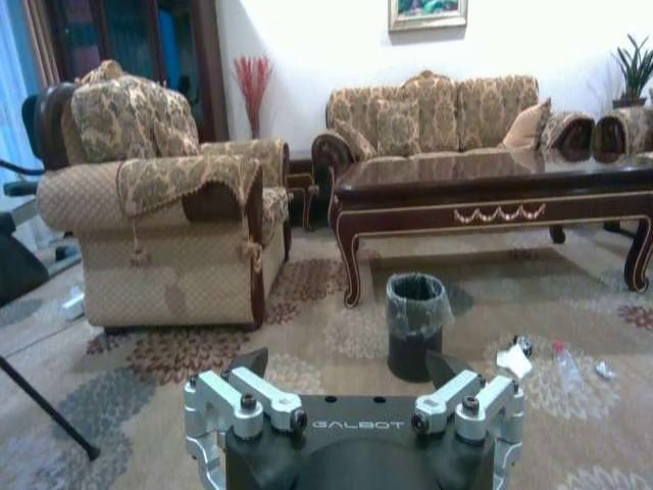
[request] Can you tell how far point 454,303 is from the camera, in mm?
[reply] 1751 mm from the camera.
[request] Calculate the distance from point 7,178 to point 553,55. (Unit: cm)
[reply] The distance is about 492.8 cm.
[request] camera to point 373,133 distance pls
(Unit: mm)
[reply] It's 3193 mm away.
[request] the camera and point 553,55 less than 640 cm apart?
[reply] Yep.
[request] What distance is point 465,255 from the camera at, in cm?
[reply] Roughly 228.2 cm from the viewpoint.
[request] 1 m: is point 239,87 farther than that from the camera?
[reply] Yep.
